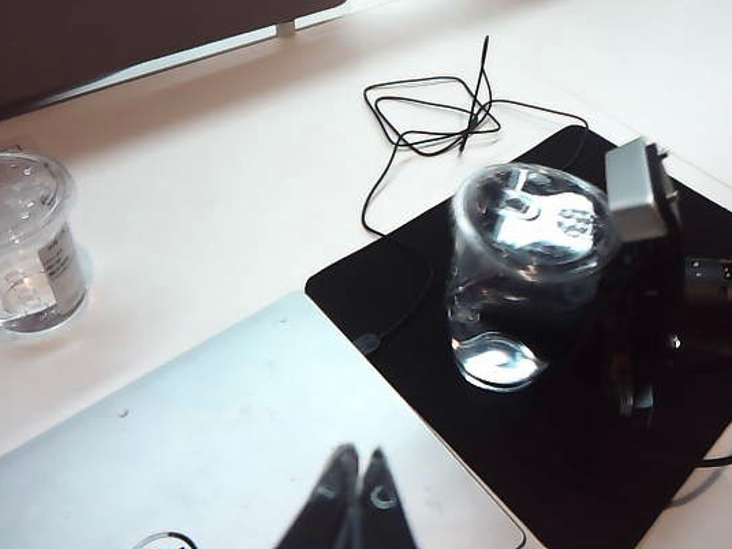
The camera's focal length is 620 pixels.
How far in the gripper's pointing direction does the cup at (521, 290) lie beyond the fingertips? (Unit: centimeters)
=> 21.9 centimeters
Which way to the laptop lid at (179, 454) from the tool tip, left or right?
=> left
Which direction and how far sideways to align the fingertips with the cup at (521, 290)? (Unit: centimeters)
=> right: 6.2 centimeters
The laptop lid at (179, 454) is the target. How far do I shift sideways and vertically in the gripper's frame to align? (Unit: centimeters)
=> left: 13.6 centimeters, then down: 21.8 centimeters
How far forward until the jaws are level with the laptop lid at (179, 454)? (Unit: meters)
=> 0.190 meters
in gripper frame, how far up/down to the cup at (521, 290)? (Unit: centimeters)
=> down: 12.0 centimeters
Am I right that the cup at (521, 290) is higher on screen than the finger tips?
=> yes
